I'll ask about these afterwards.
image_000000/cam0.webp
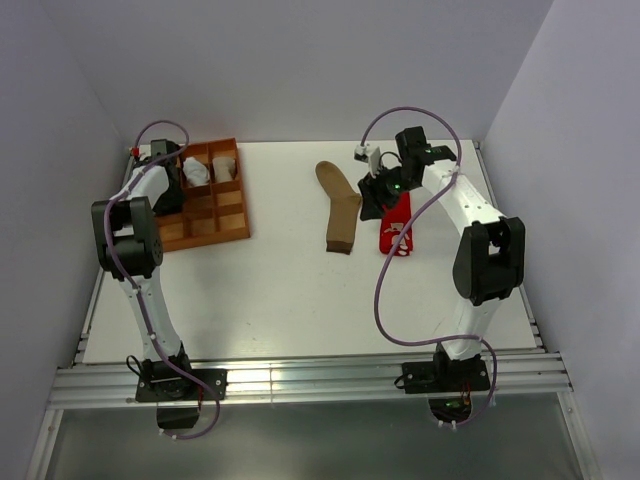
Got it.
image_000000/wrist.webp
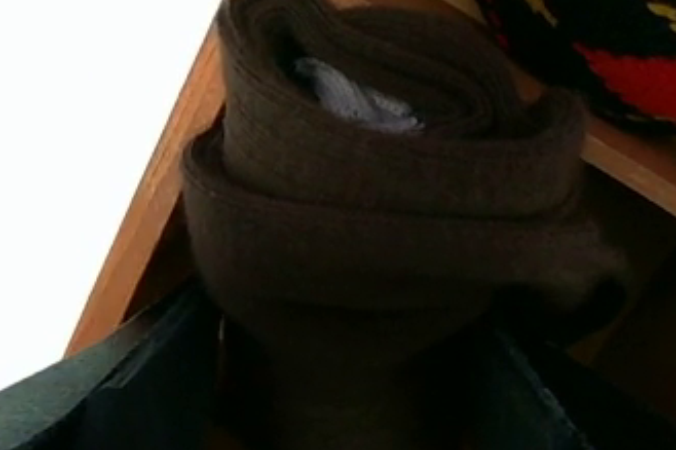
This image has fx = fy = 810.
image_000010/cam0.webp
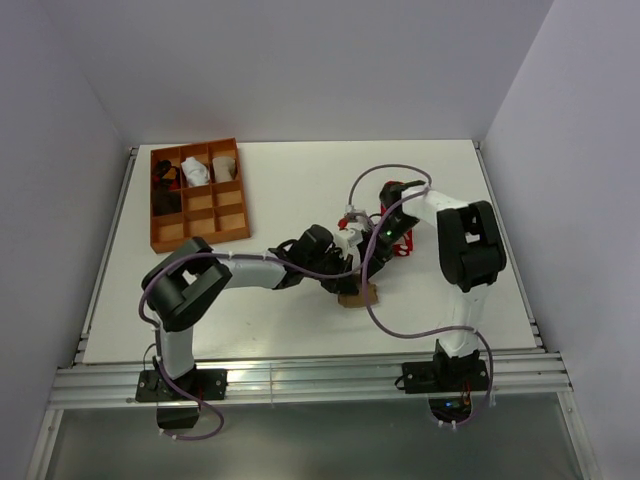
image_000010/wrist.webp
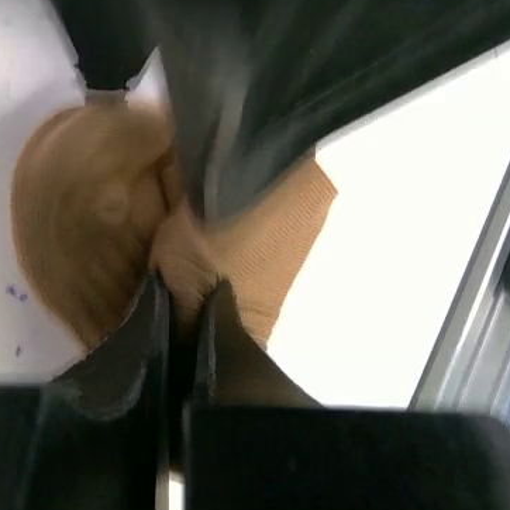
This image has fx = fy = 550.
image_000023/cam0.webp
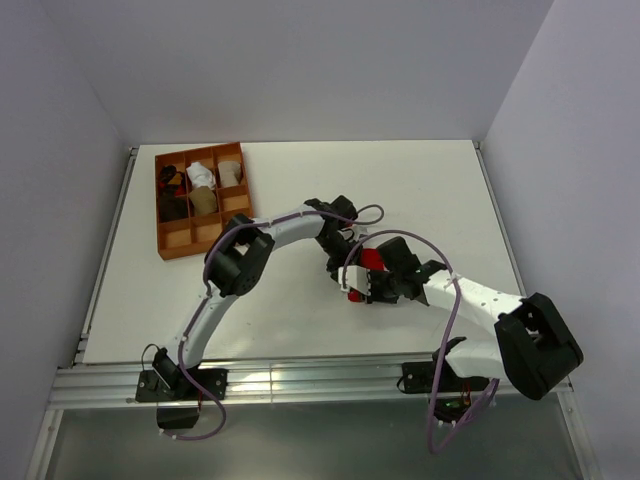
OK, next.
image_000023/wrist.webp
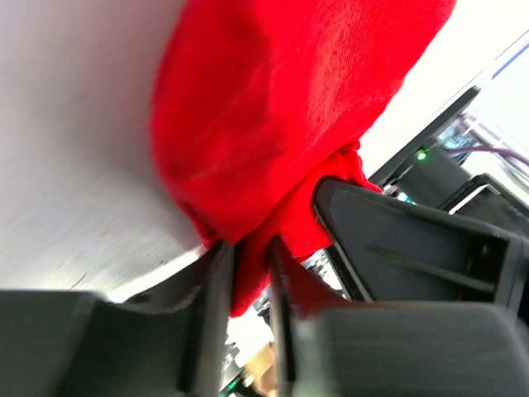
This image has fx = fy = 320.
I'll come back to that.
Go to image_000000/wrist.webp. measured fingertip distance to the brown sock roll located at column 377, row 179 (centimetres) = 5.6
